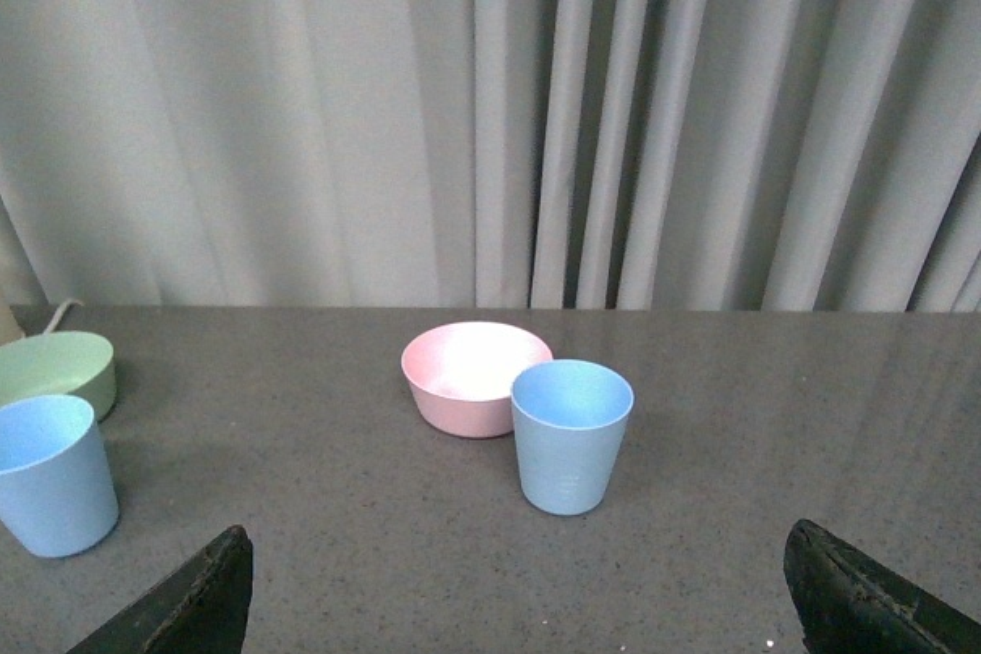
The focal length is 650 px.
If the end effector travels 20 cm straight along where it's pointed, does it stop short of the cup located at (572, 405)? yes
need to line the fingers up with the cup located at (572, 405), which way, left or right? right
